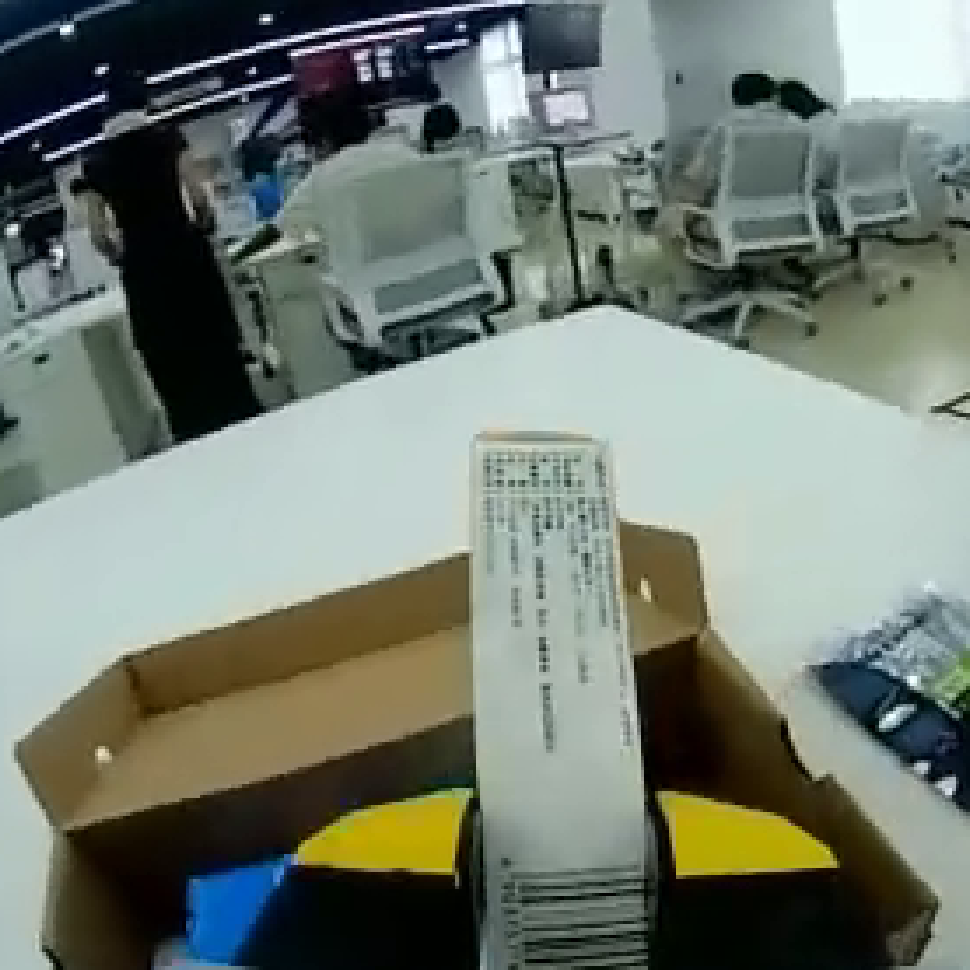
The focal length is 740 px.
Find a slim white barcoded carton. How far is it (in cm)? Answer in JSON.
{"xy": [551, 635], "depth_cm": 12.7}
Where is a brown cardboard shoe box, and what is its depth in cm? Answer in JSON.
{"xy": [215, 744], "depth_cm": 31.0}
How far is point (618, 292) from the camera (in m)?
3.620
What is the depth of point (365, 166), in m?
2.135
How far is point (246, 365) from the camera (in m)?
2.591
